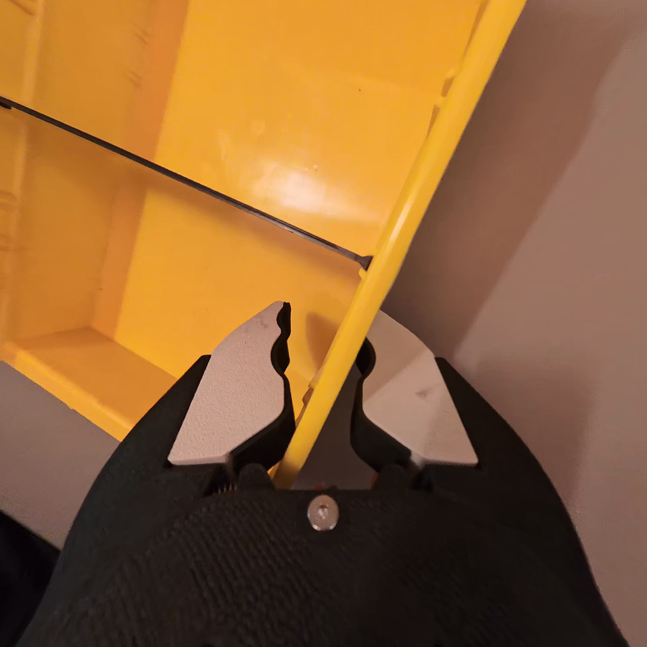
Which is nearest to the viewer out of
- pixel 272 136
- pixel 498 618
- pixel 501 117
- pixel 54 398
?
pixel 498 618

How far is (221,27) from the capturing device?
0.155 m

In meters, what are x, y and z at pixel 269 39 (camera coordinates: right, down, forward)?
(-0.030, -0.155, 0.148)

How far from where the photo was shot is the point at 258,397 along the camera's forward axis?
0.254 ft

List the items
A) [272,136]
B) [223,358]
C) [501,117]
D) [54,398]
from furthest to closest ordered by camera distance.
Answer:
[54,398] → [272,136] → [501,117] → [223,358]

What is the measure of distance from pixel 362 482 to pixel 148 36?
1.009ft

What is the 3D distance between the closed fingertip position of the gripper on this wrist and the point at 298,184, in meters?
0.074

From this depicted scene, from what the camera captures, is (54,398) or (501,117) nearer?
(501,117)

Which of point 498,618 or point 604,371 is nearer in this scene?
point 498,618

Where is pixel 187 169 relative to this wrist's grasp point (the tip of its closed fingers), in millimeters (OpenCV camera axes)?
(-88, -91, 30)

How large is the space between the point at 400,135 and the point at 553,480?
0.642 feet

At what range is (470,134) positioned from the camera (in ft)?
0.431

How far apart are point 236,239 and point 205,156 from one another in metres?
0.054

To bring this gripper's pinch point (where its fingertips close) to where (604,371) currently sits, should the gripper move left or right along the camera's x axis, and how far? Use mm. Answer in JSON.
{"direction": "right", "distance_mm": 135}

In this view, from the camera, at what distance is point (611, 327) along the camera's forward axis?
127 millimetres

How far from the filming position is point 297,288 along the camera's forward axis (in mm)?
164

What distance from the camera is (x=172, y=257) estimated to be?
7.39 inches

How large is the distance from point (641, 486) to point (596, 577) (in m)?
0.058

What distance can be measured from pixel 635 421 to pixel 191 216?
26.8 cm

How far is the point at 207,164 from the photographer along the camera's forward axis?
0.557 feet

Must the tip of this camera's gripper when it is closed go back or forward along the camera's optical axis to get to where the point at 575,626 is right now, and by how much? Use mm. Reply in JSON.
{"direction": "back", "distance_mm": 106}

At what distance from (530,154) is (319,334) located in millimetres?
135

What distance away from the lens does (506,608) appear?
40 mm

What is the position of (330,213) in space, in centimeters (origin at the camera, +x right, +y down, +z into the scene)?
(0.4, -6.1, 15.2)

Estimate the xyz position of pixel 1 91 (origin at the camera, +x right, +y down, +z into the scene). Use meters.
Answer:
(-0.159, -0.115, 0.134)

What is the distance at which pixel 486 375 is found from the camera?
0.478 ft

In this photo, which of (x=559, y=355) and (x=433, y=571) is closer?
(x=433, y=571)
